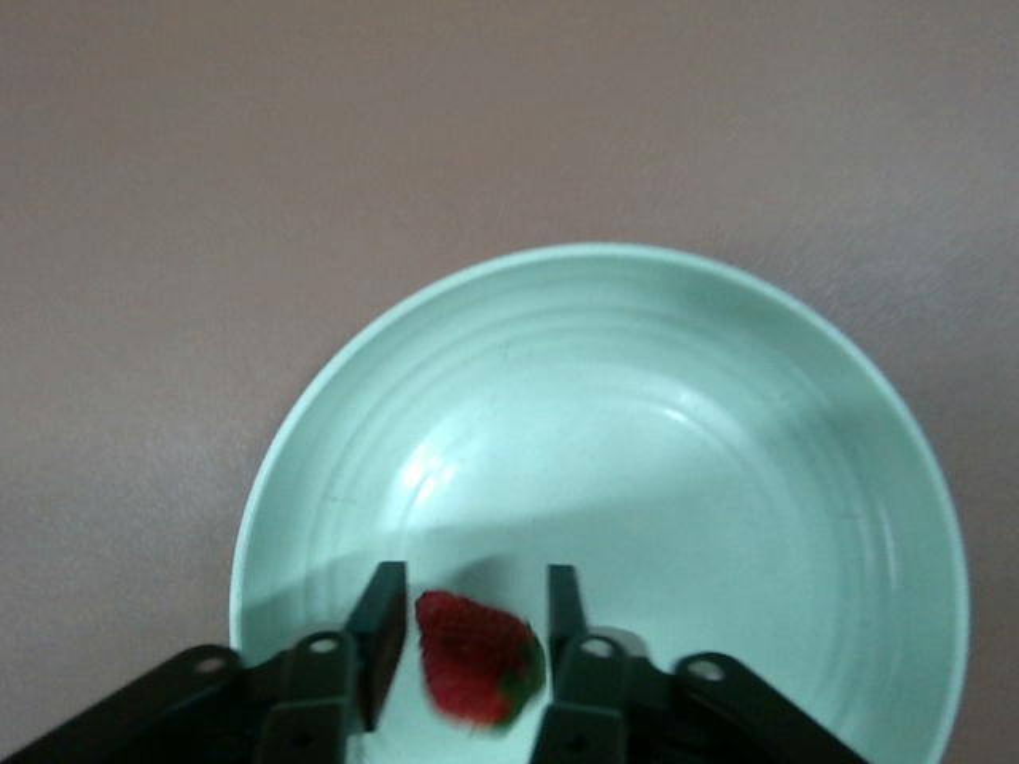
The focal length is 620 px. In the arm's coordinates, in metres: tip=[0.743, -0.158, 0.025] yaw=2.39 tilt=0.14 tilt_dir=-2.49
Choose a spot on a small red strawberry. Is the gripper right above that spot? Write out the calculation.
Small red strawberry: at (476, 659)
Where the gripper would land: (475, 622)
Error right in the picture ≈ 0.001 m
Error up in the picture ≈ -0.001 m
Picture right, in the arm's axes = (cos(yaw), sin(yaw)) = (cos(2.39), sin(2.39)) = (-0.731, 0.683)
Picture up, in the arm's axes = (-sin(yaw), cos(yaw)) = (-0.683, -0.731)
Move = error right * picture right + error up * picture up = 0.001 * (-0.731, 0.683) + (-0.001) * (-0.683, -0.731) = (0.000, 0.001) m
New position = tip + move = (0.743, -0.158) + (0.000, 0.001) = (0.743, -0.157) m
Distance to move = sqrt(0.000^2 + 0.001^2) = 0.001 m
Lined up (within 0.02 m)? 0.001 < 0.02, so yes
